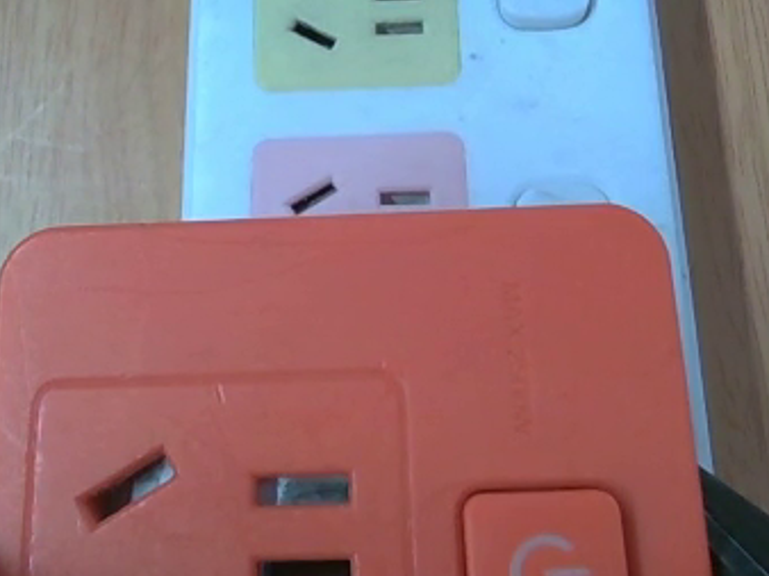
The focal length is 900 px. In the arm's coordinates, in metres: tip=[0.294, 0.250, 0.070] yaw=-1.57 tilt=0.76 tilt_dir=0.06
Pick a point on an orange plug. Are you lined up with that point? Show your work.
Orange plug: at (346, 479)
Going straight down, the gripper lands at: (342, 506)
Error right in the picture ≈ 0.002 m
Error up in the picture ≈ 0.003 m
Picture right, in the arm's axes = (cos(yaw), sin(yaw)) = (cos(-1.57), sin(-1.57)) = (0.001, -1.000)
Picture up, in the arm's axes = (-sin(yaw), cos(yaw)) = (1.000, 0.001)
Move = error right × picture right + error up × picture up = 0.002 × (0.001, -1.000) + 0.003 × (1.000, 0.001) = (0.003, -0.002) m
Goal = tip + move = (0.294, 0.250) + (0.003, -0.002) = (0.297, 0.248) m
Length of the move = √(0.003² + (-0.002)²) = 0.004 m
Lined up (within 0.02 m)? 0.004 < 0.02, so yes
